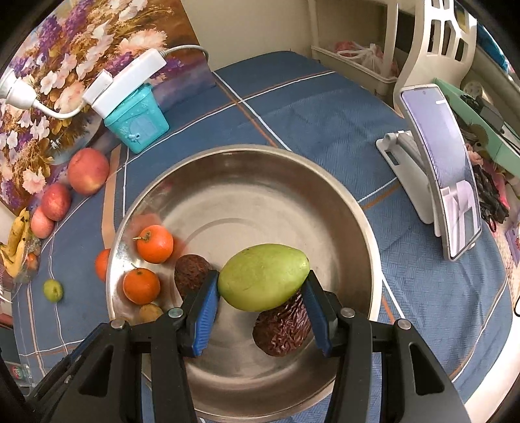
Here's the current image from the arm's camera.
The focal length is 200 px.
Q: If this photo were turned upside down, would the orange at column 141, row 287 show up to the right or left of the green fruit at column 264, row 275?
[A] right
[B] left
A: A
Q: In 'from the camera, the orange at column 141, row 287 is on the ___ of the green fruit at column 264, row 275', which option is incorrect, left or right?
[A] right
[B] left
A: A
